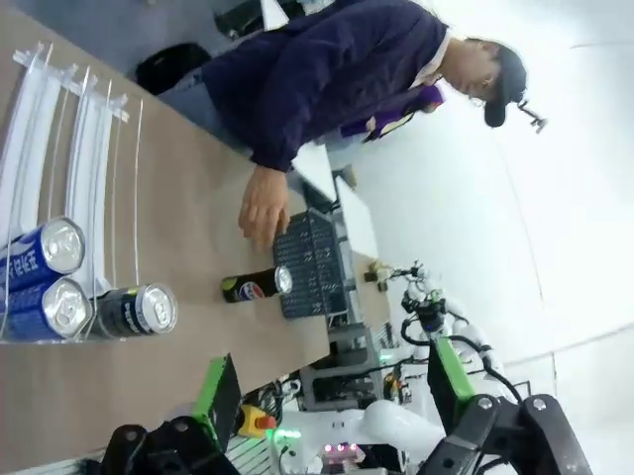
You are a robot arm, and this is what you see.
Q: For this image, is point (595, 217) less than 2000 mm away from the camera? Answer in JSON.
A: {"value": false}
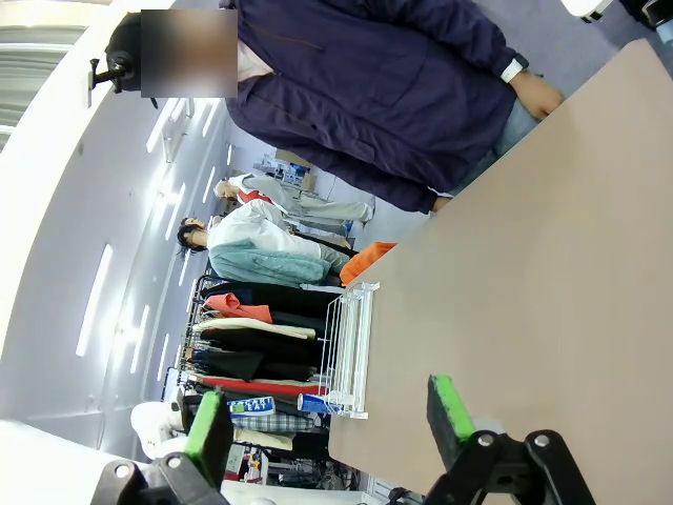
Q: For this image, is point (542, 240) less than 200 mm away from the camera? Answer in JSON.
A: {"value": false}
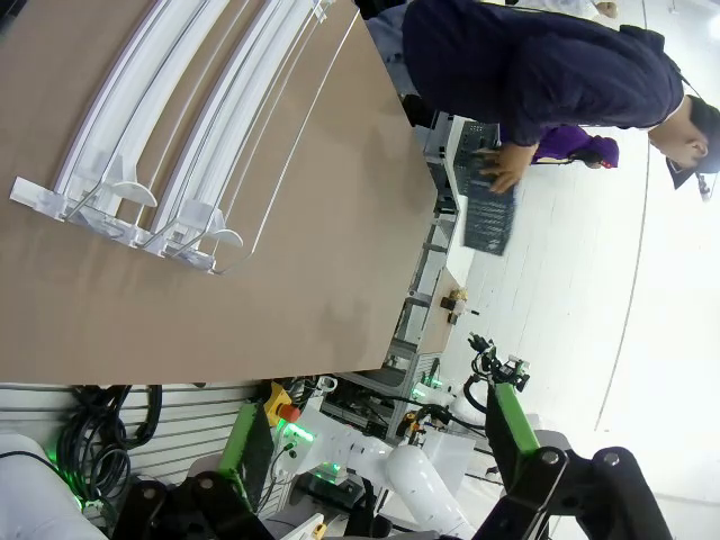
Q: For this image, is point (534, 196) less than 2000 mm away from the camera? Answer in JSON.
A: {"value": false}
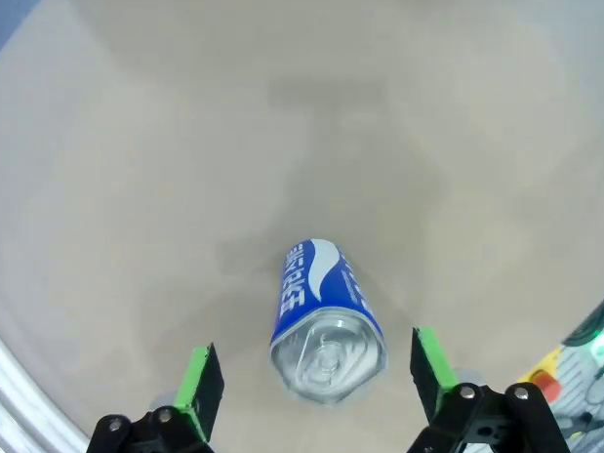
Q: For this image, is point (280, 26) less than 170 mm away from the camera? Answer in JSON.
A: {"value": false}
